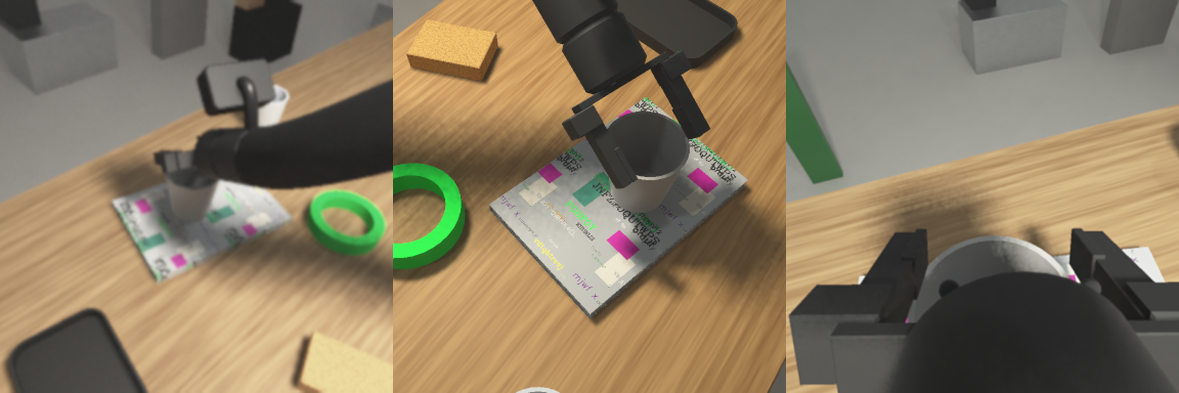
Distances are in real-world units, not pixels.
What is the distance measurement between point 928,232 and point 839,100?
6.927 feet

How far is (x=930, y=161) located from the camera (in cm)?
169.2

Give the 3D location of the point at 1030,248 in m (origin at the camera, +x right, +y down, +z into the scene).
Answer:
(0.024, 0.027, 0.170)

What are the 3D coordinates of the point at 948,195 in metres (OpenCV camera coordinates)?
(-0.032, -0.001, 0.315)

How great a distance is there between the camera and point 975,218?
0.30 meters

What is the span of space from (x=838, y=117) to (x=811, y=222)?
1890 millimetres

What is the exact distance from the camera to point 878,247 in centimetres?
28.0

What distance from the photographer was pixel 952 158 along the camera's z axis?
1.70 metres

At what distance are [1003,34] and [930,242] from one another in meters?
2.10

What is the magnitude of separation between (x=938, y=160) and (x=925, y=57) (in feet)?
3.67

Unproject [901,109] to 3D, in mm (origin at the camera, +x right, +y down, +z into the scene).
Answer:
(-488, -526, 2010)

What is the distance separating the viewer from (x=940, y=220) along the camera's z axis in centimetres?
29.6

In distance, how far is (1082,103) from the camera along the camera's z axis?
6.422 ft

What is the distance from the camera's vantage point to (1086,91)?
6.691 ft

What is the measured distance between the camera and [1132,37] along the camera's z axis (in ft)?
7.47

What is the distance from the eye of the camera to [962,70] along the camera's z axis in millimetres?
2276
